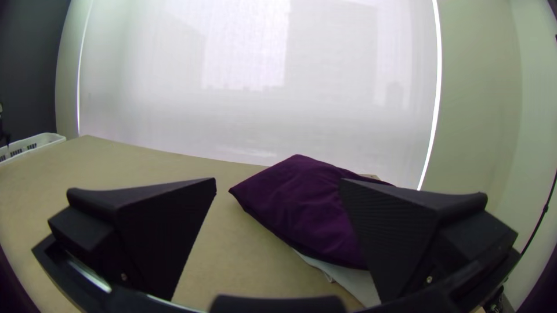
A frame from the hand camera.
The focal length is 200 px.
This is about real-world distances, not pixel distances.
- What is the direct line distance between the spot at column 384, row 149 and the spot at column 325, row 250? No need to be exact.
- 0.57 m
- I'd like to know which is nearer the camera: the spot at column 368, row 11 or the spot at column 114, row 69.
- the spot at column 368, row 11
- Between the spot at column 357, row 90 and the spot at column 132, row 171, which is at greater depth?
- the spot at column 357, row 90
- Check which of the spot at column 325, row 250 and the spot at column 306, row 177 is farther from the camera.
- the spot at column 306, row 177
- distance from camera to the spot at column 384, row 149? No need to be exact.
- 0.65 m
- Please estimate how far the spot at column 114, row 69 lies from the spot at column 368, row 11. No need to be exact.
- 1.12 m
